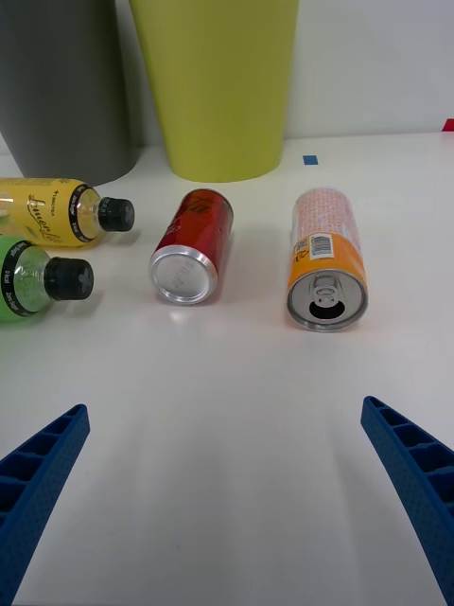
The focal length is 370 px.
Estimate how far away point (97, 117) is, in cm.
45.5
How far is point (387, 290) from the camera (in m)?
0.289
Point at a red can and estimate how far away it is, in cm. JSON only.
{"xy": [188, 261], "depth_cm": 25.9}
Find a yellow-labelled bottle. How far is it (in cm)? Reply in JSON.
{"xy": [37, 211], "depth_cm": 33.1}
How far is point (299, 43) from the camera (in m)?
0.514
